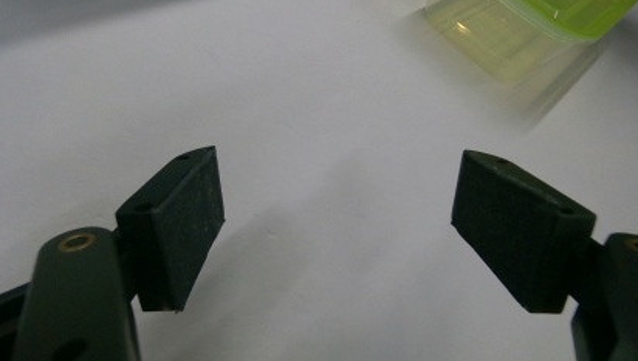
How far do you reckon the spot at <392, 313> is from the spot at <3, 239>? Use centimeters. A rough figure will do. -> They're about 14 cm apart.
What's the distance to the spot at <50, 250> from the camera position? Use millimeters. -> Maybe 65 mm.
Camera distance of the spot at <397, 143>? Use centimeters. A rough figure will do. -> It's about 18 cm away.
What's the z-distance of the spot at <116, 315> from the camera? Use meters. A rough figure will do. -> Around 0.05 m.
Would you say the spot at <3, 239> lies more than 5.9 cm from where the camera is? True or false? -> true
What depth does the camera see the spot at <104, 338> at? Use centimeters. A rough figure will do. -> I'd say 5 cm.
